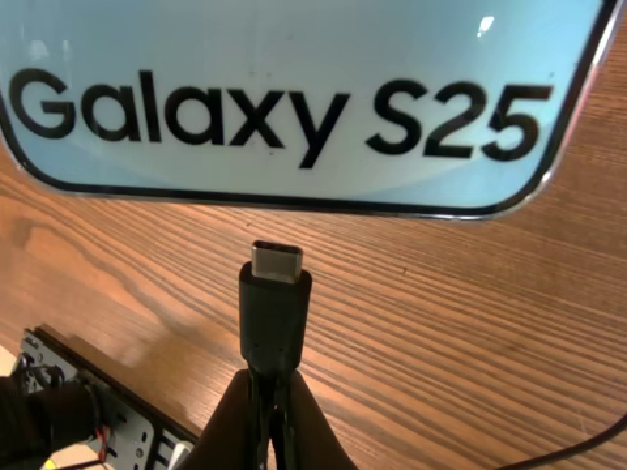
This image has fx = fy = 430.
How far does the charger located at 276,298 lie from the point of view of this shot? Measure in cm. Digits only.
7.6
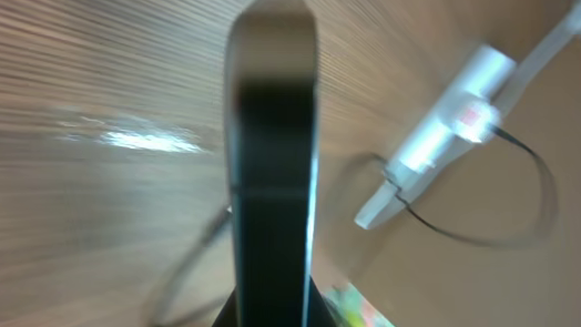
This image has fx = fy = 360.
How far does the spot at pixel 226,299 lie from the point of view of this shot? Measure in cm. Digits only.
40.5
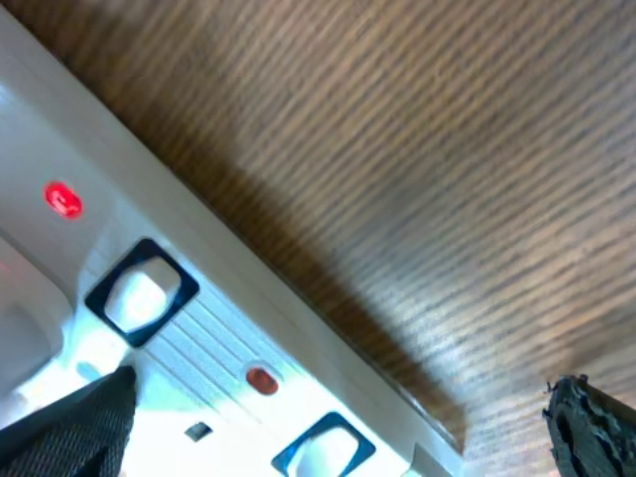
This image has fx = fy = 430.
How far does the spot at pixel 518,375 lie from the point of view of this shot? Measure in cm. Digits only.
10.1
